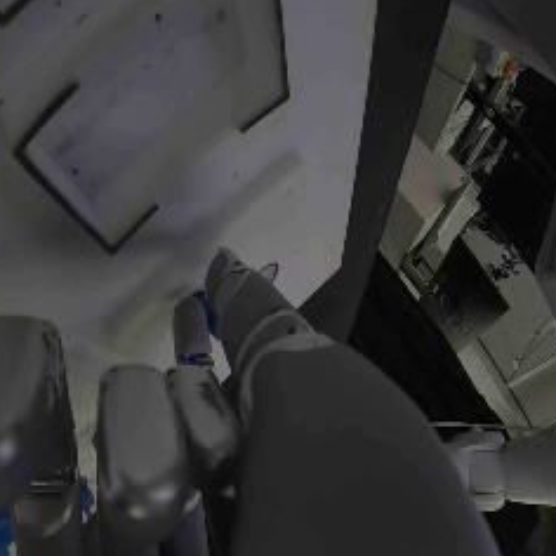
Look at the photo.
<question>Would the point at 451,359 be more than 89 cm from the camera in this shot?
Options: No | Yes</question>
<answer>Yes</answer>
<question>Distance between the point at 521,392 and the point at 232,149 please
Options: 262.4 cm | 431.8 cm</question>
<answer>431.8 cm</answer>
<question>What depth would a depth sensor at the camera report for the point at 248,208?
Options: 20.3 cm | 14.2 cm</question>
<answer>14.2 cm</answer>
